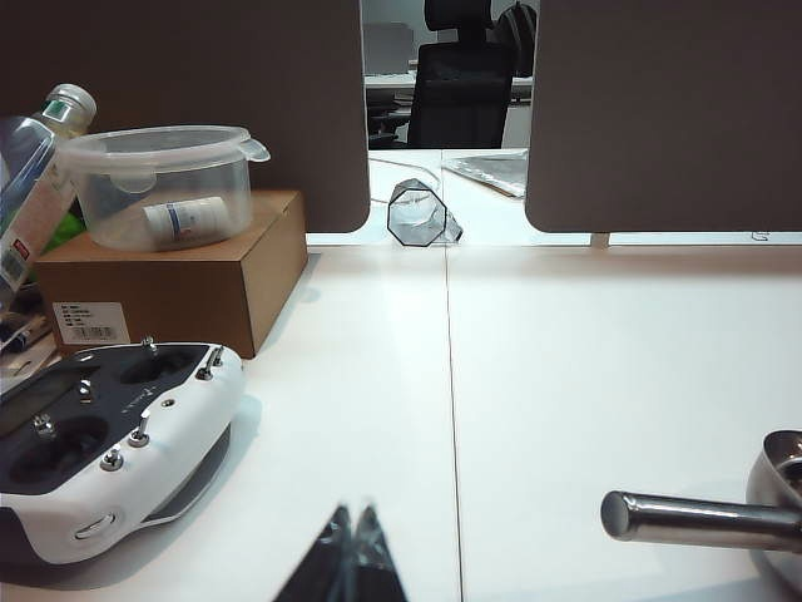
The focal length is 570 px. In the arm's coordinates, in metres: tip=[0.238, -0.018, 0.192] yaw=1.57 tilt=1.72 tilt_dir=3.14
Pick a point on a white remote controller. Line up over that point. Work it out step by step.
White remote controller: at (107, 433)
Spot straight below the gripper: below the image
Error right in the image: about -0.163 m
Error up in the image: about 0.198 m
Image right, in the arm's axes = (cos(yaw), sin(yaw)) = (cos(1.57), sin(1.57)) = (0.001, 1.000)
Image up, in the arm's axes = (-sin(yaw), cos(yaw)) = (-1.000, 0.001)
Move = error right * image right + error up * image up = -0.163 * (0.001, 1.000) + 0.198 * (-1.000, 0.001) = (-0.198, -0.163) m
Goal = tip + move = (0.238, -0.018) + (-0.198, -0.163) = (0.040, -0.181) m
Length of the move = sqrt((-0.198)^2 + (-0.163)^2) = 0.256 m
Lined up to begin with (within 0.02 m)? 0.256 >= 0.02, so no
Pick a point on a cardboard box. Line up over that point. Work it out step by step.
Cardboard box: at (177, 269)
Spot straight below the gripper: below the image
Error right in the image: about -0.186 m
Error up in the image: about 0.371 m
Image right, in the arm's axes = (cos(yaw), sin(yaw)) = (cos(1.57), sin(1.57)) = (0.001, 1.000)
Image up, in the arm's axes = (-sin(yaw), cos(yaw)) = (-1.000, 0.001)
Move = error right * image right + error up * image up = -0.186 * (0.001, 1.000) + 0.371 * (-1.000, 0.001) = (-0.371, -0.186) m
Goal = tip + move = (0.238, -0.018) + (-0.371, -0.186) = (-0.133, -0.204) m
Length of the move = sqrt((-0.371)^2 + (-0.186)^2) = 0.415 m
Lined up to begin with (within 0.02 m)? 0.415 >= 0.02, so no
